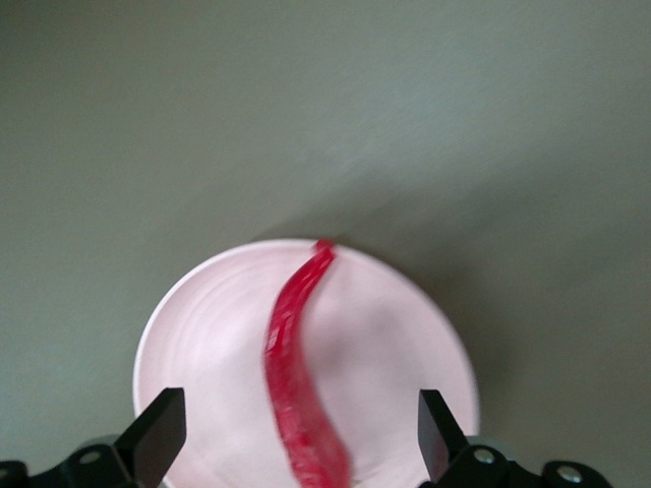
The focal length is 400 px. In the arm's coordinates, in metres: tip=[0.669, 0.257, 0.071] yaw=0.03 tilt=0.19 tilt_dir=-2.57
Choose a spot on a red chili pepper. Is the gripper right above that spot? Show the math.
Red chili pepper: at (298, 377)
Going straight down, the gripper lands at: (330, 331)
Error right in the picture ≈ -0.019 m
Error up in the picture ≈ -0.026 m
Picture right, in the arm's axes = (cos(yaw), sin(yaw)) = (cos(0.03), sin(0.03)) = (1.000, 0.030)
Picture up, in the arm's axes = (-sin(yaw), cos(yaw)) = (-0.030, 1.000)
Move = error right × picture right + error up × picture up = -0.019 × (1.000, 0.030) + (-0.026) × (-0.030, 1.000) = (-0.018, -0.027) m
New position = tip + move = (0.669, 0.257) + (-0.018, -0.027) = (0.651, 0.230) m
Distance to move = √((-0.018)² + (-0.027)²) = 0.032 m
Lined up (within 0.02 m)? 0.032 ≥ 0.02, so no
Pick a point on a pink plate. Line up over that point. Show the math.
Pink plate: at (203, 336)
Going straight down, the gripper lands at: (330, 331)
Error right in the picture ≈ -0.078 m
Error up in the picture ≈ -0.005 m
Picture right, in the arm's axes = (cos(yaw), sin(yaw)) = (cos(0.03), sin(0.03)) = (1.000, 0.030)
Picture up, in the arm's axes = (-sin(yaw), cos(yaw)) = (-0.030, 1.000)
Move = error right × picture right + error up × picture up = -0.078 × (1.000, 0.030) + (-0.005) × (-0.030, 1.000) = (-0.078, -0.007) m
New position = tip + move = (0.669, 0.257) + (-0.078, -0.007) = (0.591, 0.250) m
Distance to move = √((-0.078)² + (-0.007)²) = 0.078 m
Already lined up (within 0.02 m)? 0.078 ≥ 0.02, so no
